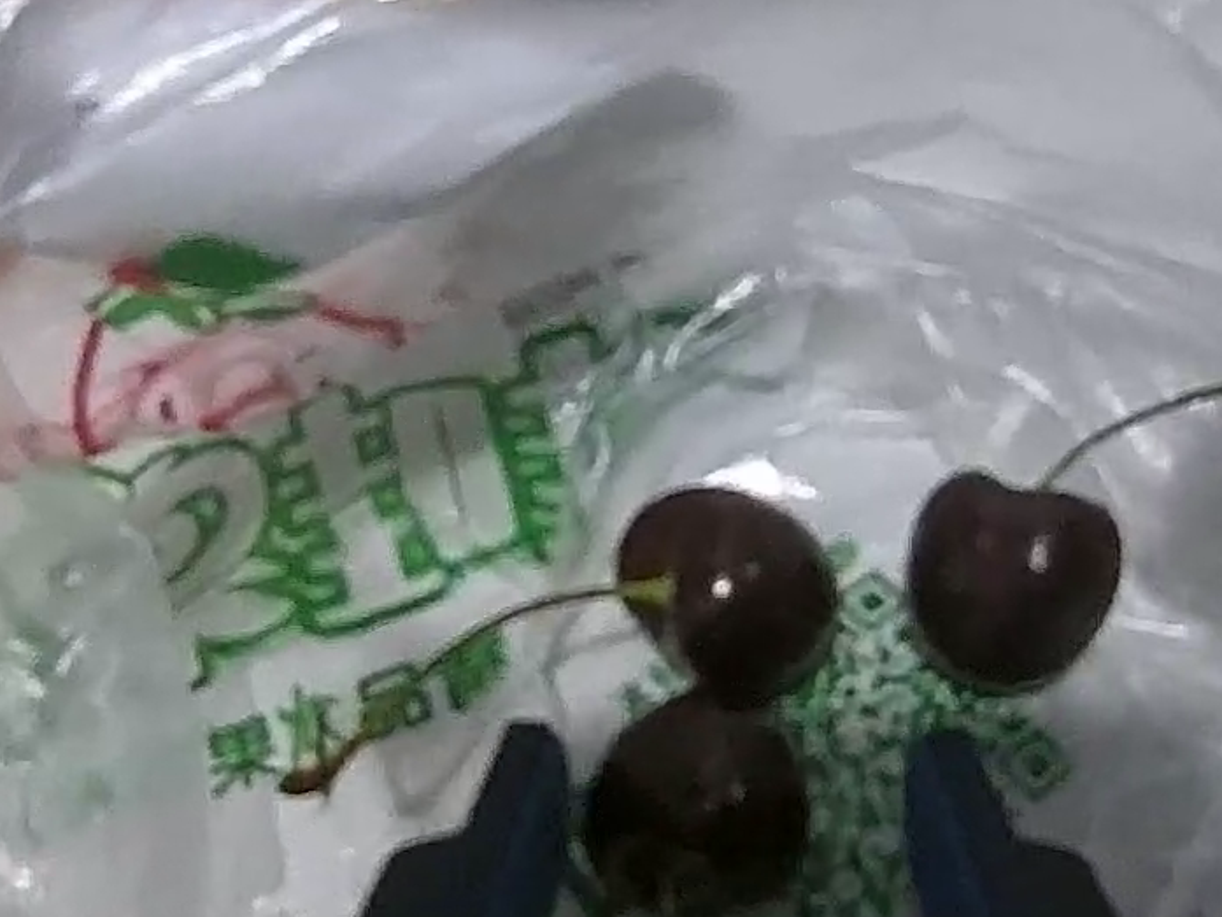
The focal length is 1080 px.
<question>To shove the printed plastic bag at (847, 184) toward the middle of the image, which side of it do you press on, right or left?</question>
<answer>right</answer>
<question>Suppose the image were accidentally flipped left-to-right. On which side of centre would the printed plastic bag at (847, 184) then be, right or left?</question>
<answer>left</answer>
